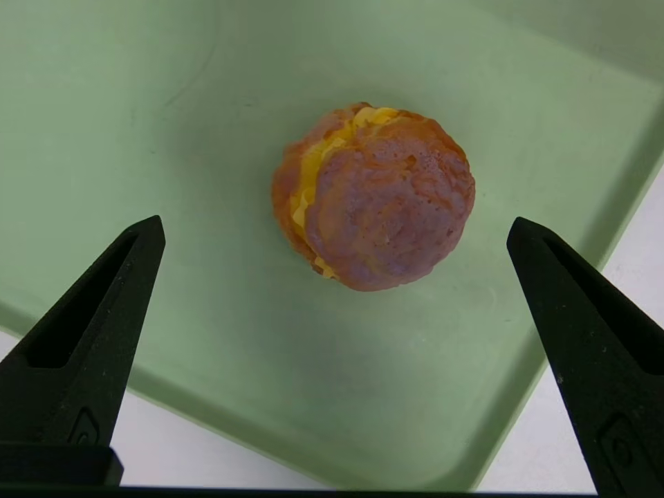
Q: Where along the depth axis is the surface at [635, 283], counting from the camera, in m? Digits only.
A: 0.216
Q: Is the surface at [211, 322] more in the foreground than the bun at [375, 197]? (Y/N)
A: N.
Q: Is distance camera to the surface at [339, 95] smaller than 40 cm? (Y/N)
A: Y.
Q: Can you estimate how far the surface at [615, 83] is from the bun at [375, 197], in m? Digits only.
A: 0.130
